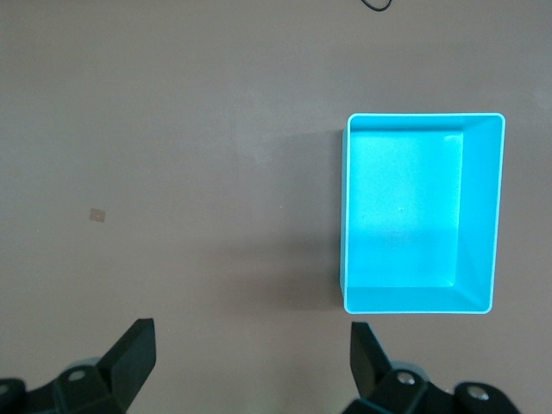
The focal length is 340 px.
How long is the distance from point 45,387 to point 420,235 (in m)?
0.62

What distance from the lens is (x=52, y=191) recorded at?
630 millimetres

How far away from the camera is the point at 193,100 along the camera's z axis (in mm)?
608

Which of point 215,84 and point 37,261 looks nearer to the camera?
point 215,84

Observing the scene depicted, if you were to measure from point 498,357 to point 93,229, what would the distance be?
0.82 meters

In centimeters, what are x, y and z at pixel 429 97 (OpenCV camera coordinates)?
(27.5, -20.1, 60.0)

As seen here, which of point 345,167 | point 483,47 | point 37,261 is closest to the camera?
point 345,167

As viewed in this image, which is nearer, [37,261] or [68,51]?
[68,51]

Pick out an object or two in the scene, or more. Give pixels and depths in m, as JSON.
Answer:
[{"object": "cyan bin", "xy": [423, 299], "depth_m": 0.589}]

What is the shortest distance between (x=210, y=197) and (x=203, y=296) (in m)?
0.19

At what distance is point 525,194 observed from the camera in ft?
2.01

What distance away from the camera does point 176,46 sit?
23.59 inches

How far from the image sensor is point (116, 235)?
637mm

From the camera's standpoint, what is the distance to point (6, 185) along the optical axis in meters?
0.63

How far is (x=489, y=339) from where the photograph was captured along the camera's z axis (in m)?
0.64

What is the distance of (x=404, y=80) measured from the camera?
598 mm

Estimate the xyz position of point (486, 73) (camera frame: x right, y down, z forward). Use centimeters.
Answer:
(37.5, -24.2, 59.3)

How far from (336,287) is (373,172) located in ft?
0.75
